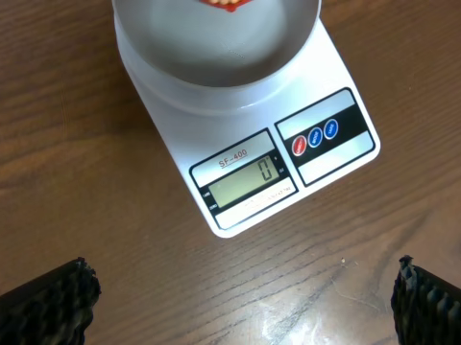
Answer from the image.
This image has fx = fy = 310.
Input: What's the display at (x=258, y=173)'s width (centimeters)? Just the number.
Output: 2
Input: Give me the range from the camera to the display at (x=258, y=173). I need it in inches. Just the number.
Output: 9
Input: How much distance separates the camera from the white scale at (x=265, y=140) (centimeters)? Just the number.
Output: 24
